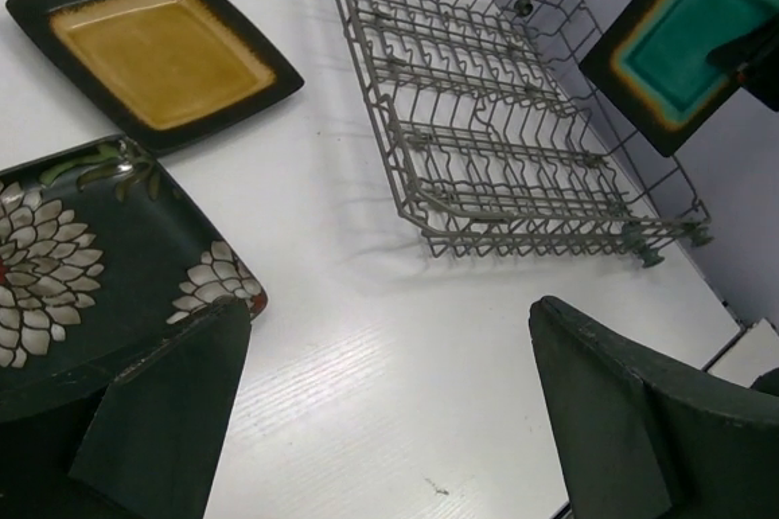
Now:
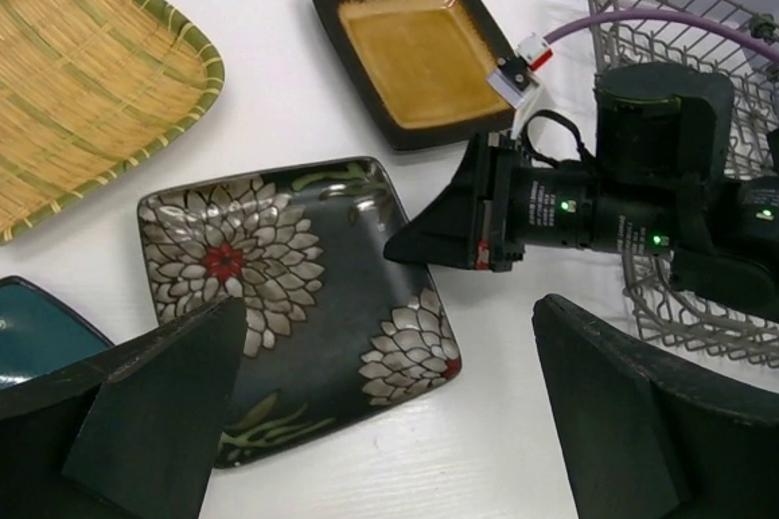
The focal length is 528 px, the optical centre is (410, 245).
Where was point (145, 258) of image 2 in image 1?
out of view
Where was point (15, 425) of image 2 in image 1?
on the gripper
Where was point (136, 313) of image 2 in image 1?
out of view
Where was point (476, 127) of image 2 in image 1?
[239, 110]
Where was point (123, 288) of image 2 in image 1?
out of view
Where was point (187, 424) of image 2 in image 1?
on the gripper
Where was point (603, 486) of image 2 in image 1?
on the gripper
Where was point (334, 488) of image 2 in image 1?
hidden
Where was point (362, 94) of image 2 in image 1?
[102, 106]
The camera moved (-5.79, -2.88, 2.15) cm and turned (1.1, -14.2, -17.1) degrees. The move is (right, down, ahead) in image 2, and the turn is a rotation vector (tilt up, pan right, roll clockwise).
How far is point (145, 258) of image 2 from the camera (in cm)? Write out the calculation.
Same point in image 1: out of view, so can't triangulate
Depth by eye ~ 34.5 cm
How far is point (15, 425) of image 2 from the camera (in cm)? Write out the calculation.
Same point in image 1: it moves with the camera, so can't triangulate
Depth by eye ~ 6.4 cm
